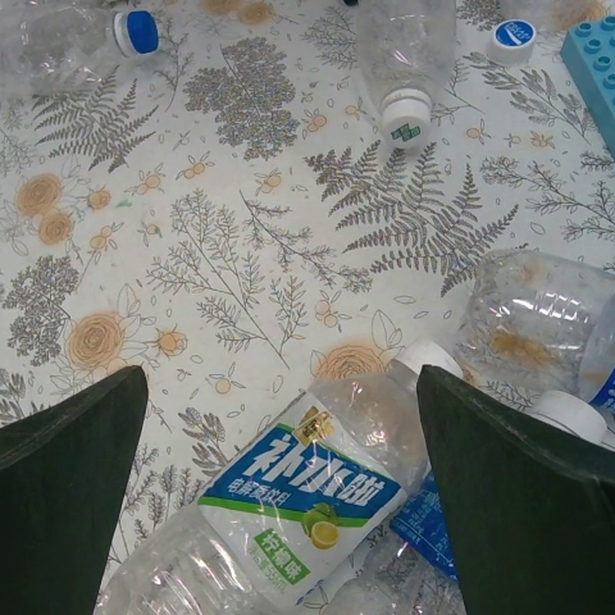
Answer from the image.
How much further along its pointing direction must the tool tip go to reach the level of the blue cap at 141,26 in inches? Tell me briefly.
13.4 inches along the approach axis.
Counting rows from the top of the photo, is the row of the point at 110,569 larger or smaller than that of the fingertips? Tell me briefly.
The row number is larger for the point at 110,569.
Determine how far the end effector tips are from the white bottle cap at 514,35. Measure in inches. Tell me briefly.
13.0 inches.
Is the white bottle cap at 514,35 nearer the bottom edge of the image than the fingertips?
No.
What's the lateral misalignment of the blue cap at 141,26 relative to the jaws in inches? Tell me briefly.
4.5 inches to the left, approximately.
